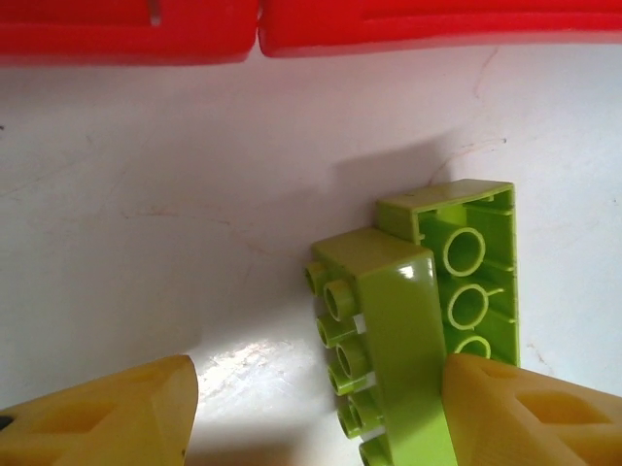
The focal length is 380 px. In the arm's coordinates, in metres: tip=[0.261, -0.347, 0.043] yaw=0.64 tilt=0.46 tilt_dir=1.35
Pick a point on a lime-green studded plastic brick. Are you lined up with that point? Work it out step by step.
Lime-green studded plastic brick: at (374, 279)
Where the gripper would land: (292, 340)
Error right in the picture ≈ 0.011 m
Error up in the picture ≈ 0.026 m
Picture right, in the arm's axes = (cos(yaw), sin(yaw)) = (cos(0.64), sin(0.64)) = (0.802, 0.597)
Picture up, in the arm's axes = (-sin(yaw), cos(yaw)) = (-0.597, 0.802)
Move = error right · picture right + error up · picture up = 0.011 · (0.802, 0.597) + 0.026 · (-0.597, 0.802) = (-0.007, 0.027) m
New position = tip + move = (0.261, -0.347) + (-0.007, 0.027) = (0.254, -0.320) m
Length of the move = √((-0.007)² + 0.027²) = 0.028 m
Lined up (within 0.02 m)? 0.028 ≥ 0.02, so no
